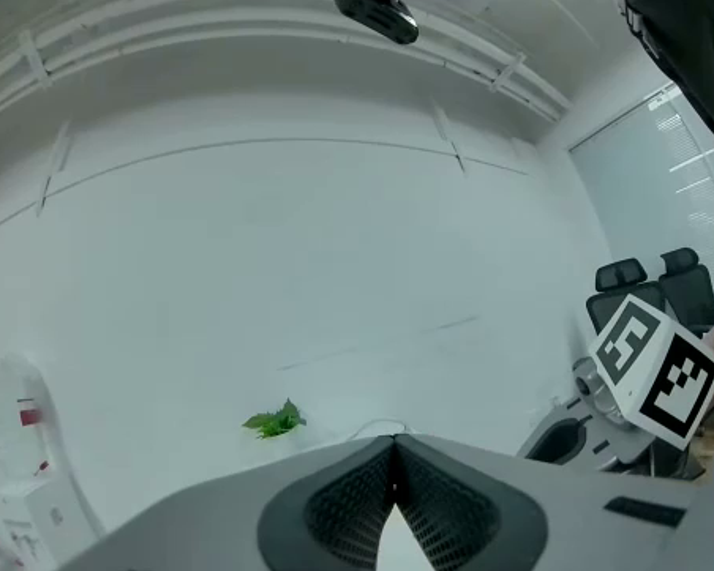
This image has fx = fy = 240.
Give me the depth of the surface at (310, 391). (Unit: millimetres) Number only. 848
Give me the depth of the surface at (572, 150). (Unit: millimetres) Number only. 1672
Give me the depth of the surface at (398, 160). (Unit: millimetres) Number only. 1333
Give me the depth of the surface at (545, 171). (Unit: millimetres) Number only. 1942
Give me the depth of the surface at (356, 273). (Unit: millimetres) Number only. 1047
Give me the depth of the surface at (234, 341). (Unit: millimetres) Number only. 843
